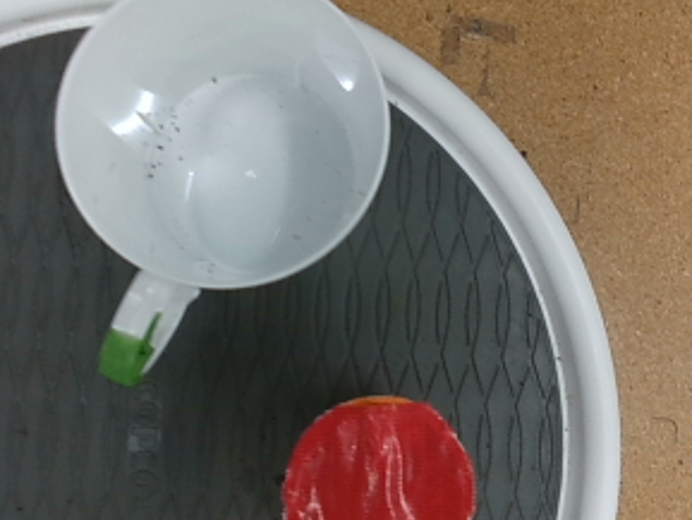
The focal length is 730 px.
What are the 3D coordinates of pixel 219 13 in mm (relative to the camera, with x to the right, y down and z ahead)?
(-32, -61, 184)

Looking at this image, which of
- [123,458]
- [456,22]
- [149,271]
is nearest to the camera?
[149,271]

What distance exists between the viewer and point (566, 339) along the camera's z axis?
238 millimetres

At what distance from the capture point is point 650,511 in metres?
0.416

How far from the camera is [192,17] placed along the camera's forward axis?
7.23 inches

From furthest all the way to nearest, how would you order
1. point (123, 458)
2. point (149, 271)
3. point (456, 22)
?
point (456, 22)
point (123, 458)
point (149, 271)

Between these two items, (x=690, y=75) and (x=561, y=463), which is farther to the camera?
(x=690, y=75)

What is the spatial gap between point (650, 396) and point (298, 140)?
11.45 inches

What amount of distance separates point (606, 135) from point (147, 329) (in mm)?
345

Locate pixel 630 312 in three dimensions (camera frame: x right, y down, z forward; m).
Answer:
(0.164, 0.030, 0.424)

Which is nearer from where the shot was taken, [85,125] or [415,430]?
[85,125]

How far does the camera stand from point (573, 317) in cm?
23.6

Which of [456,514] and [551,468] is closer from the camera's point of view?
[456,514]

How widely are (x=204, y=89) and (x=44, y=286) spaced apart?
8.2 centimetres

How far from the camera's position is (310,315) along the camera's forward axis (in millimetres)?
241

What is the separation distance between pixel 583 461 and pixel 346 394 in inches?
3.09

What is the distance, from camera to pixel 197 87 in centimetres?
22.9

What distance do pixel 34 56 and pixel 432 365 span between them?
0.540ft

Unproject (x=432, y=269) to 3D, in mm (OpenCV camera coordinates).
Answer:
(29, 3, 243)

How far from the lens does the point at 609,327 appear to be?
1.387 feet

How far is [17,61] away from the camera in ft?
0.794

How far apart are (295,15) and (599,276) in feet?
0.993

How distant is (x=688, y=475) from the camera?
418mm
